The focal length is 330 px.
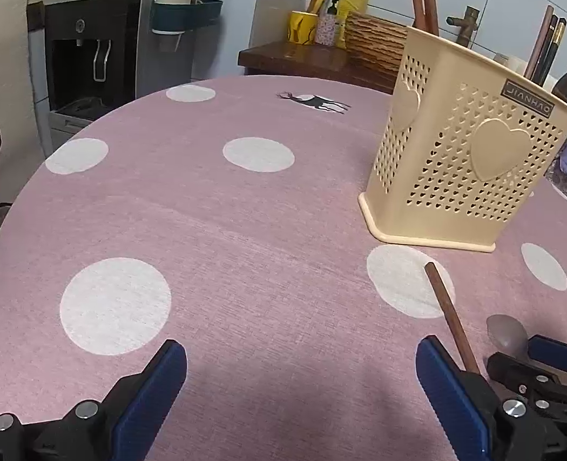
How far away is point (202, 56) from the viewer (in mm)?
822

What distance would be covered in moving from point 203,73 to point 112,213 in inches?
30.30

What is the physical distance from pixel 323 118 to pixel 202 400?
37.9 centimetres

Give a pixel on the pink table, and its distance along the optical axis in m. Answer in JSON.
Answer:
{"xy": [220, 224], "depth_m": 0.236}

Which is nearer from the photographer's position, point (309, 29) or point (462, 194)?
point (462, 194)

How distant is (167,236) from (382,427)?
179mm

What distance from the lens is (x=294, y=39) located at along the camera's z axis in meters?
0.92

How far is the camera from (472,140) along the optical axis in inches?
7.45

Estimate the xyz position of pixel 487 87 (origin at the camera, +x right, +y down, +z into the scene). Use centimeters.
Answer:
(12.4, -9.1, 16.3)

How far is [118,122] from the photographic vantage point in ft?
1.13

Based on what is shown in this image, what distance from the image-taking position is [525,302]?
22.4 centimetres

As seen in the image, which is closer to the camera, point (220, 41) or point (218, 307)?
point (218, 307)

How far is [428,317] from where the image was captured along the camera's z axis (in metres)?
0.20

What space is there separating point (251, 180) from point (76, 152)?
0.617 feet

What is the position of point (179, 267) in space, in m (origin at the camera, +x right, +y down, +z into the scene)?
(-0.066, 0.023, 0.201)

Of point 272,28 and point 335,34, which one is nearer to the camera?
point 272,28

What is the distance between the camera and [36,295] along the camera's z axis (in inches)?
6.40

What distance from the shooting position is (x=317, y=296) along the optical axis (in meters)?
0.20
